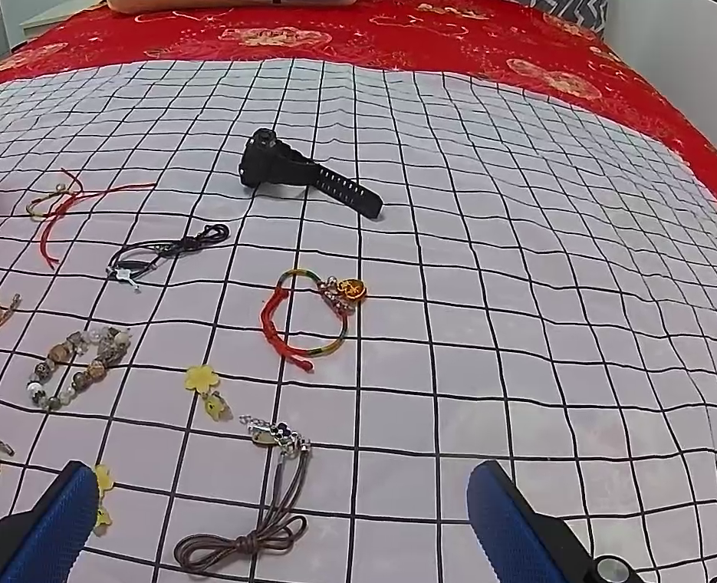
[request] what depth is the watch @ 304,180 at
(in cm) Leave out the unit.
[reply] 41.8
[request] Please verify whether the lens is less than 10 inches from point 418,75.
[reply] no
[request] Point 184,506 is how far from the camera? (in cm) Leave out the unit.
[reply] 21.0
